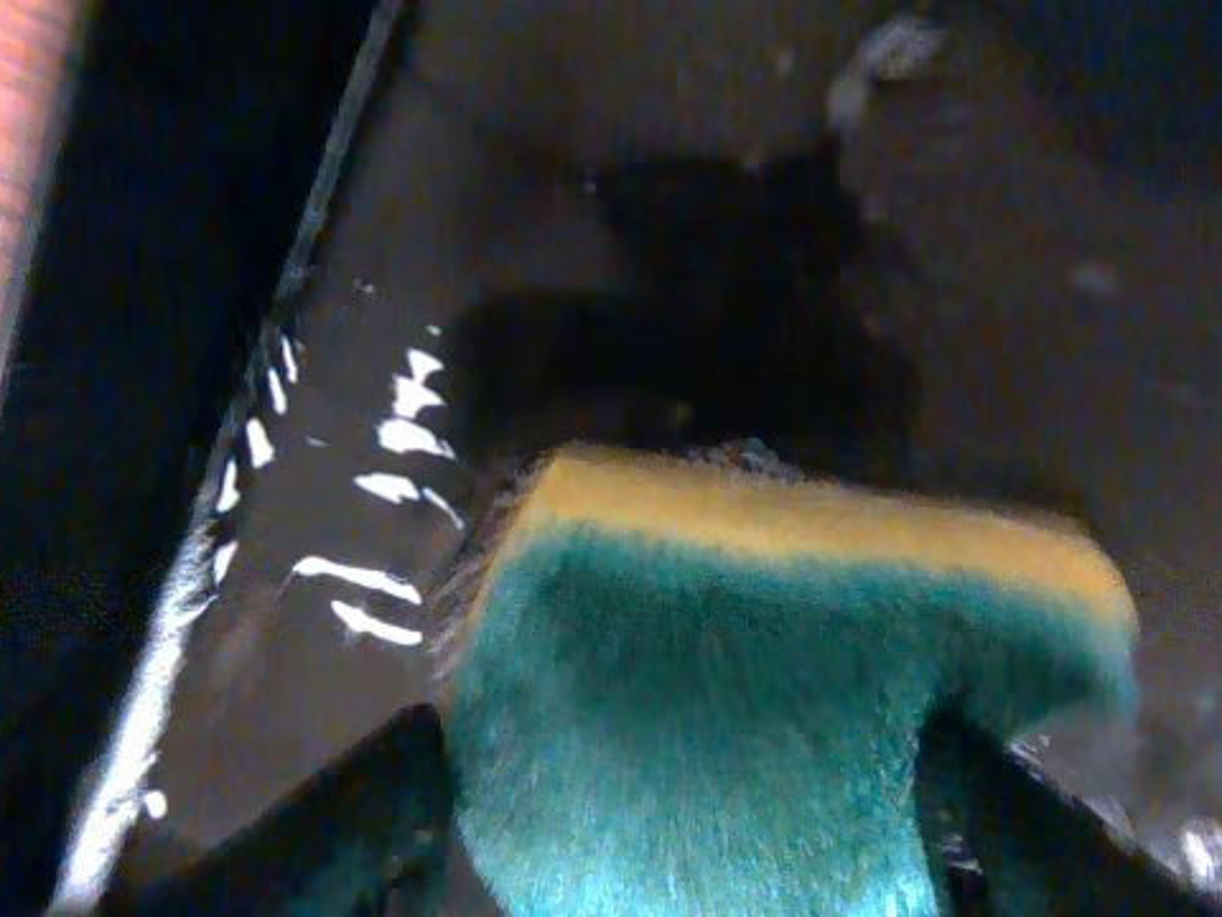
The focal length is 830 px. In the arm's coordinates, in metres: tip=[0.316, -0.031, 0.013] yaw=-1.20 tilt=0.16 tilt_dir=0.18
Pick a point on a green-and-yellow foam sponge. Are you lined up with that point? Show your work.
Green-and-yellow foam sponge: at (782, 635)
Where the gripper would land: (676, 753)
Gap right in the picture ≈ 0.010 m
Gap up in the picture ≈ 0.020 m
Picture right, in the arm's axes = (cos(yaw), sin(yaw)) = (cos(-1.20), sin(-1.20)) = (0.362, -0.932)
Picture up, in the arm's axes = (-sin(yaw), cos(yaw)) = (0.932, 0.362)
Move = gap right × picture right + gap up × picture up = 0.010 × (0.362, -0.932) + 0.020 × (0.932, 0.362) = (0.022, -0.002) m
Goal = tip + move = (0.316, -0.031) + (0.022, -0.002) = (0.338, -0.033) m
Length of the move = √(0.022² + (-0.002)²) = 0.022 m
Lined up (within 0.02 m)? 0.022 ≥ 0.02, so no
